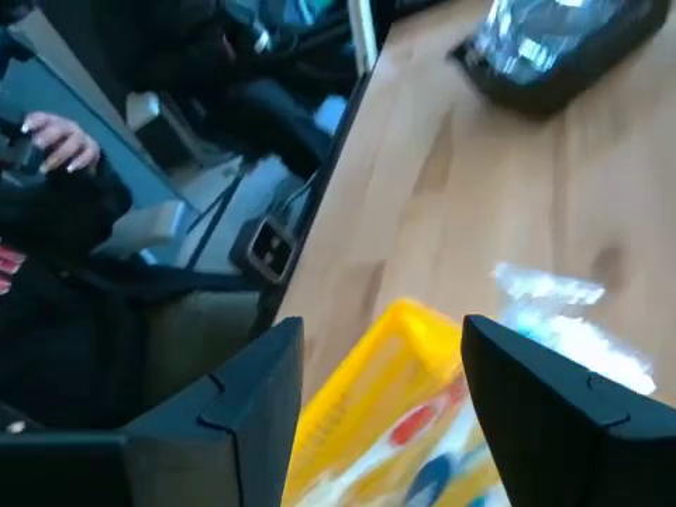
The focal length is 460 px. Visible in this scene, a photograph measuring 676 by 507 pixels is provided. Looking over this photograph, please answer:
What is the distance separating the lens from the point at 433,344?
239 millimetres

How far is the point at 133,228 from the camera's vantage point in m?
0.821

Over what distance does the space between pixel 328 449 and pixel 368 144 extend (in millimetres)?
316

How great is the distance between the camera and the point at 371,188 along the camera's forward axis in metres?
0.428

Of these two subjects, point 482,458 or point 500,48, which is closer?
point 482,458

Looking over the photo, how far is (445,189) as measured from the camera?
0.376 m

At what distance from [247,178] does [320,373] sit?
2058 mm

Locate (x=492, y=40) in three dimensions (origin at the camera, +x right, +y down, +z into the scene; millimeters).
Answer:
(121, -168, 353)

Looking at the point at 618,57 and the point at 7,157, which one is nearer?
the point at 618,57

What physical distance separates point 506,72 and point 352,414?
0.272 metres

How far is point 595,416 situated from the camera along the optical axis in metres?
0.060

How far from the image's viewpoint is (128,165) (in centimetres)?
203.8

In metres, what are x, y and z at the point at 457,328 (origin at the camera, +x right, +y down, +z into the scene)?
(0.060, 0.038, 0.228)

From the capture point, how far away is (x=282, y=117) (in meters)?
1.252

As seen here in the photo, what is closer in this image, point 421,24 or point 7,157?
point 7,157

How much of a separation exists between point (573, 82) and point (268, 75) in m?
0.562

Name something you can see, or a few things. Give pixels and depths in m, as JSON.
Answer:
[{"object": "yellow bin", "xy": [400, 387], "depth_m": 0.256}]

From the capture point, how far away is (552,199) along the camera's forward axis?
0.315 m
